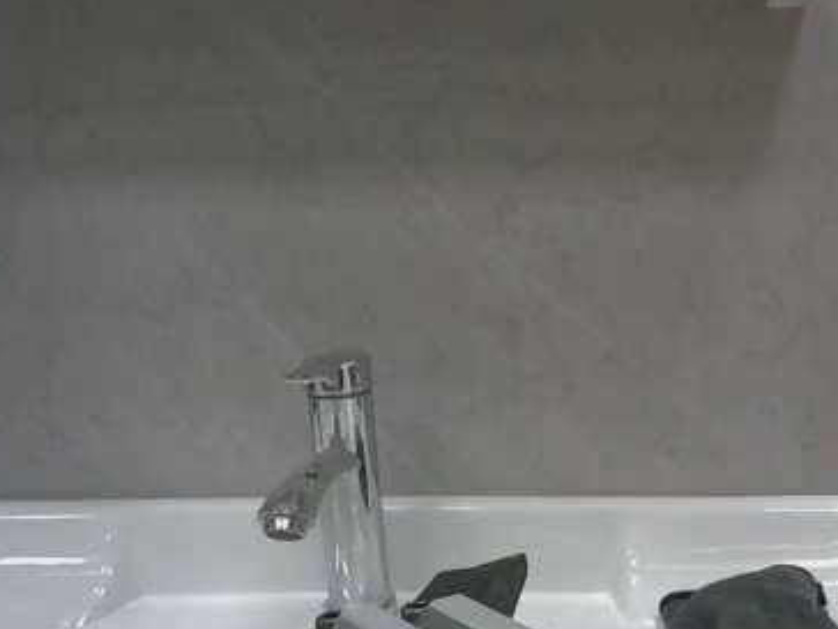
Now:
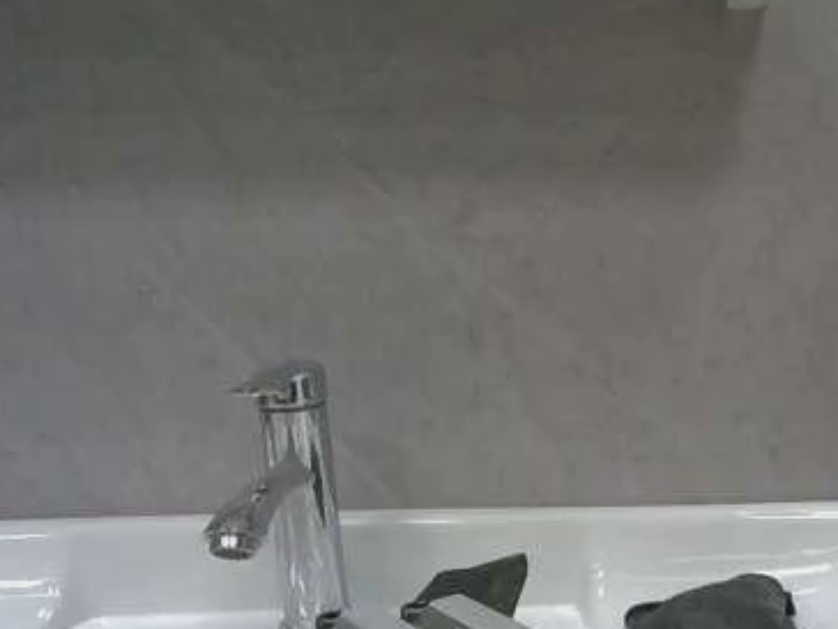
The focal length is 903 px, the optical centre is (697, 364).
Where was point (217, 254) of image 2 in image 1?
[265, 244]
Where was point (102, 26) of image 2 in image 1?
[158, 21]
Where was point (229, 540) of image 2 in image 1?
[281, 521]
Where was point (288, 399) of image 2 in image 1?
[336, 386]
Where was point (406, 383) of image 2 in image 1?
[446, 373]
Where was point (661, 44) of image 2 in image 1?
[701, 42]
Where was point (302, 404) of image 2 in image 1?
[349, 391]
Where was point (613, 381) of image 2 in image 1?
[649, 373]
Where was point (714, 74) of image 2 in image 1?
[753, 72]
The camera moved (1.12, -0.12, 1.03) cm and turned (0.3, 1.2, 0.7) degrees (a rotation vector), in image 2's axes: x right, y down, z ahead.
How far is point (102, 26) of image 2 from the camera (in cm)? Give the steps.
Same point in image 1: (158, 21)
Lens distortion: small
Without the rotation = (158, 21) rotated by (-0.3, -1.2, -0.7) degrees = (129, 29)
Shift in x = 129 − 102 = 27 px
Pixels from centre = 129 − 697 = -568 px
Depth = (focal length × move right − pixels from centre × move ahead) ÷ shift = (903 × 1.12 − (-568) × 1.03) ÷ 27 = (1011.36 − (-585.04)) ÷ 27 = 1596.4 ÷ 27 = 59.1 cm
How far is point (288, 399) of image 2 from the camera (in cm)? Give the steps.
Same point in image 1: (336, 386)
Lens distortion: small
Without the rotation = (336, 386) rotated by (-0.3, -1.2, -0.7) degrees = (314, 396)
Shift in x = 314 − 288 = 26 px
Pixels from centre = 314 − 697 = -383 px
Depth = (focal length × move right − pixels from centre × move ahead) ÷ shift = (903 × 1.12 − (-383) × 1.03) ÷ 26 = (1011.36 − (-394.49)) ÷ 26 = 1405.85 ÷ 26 = 54.1 cm
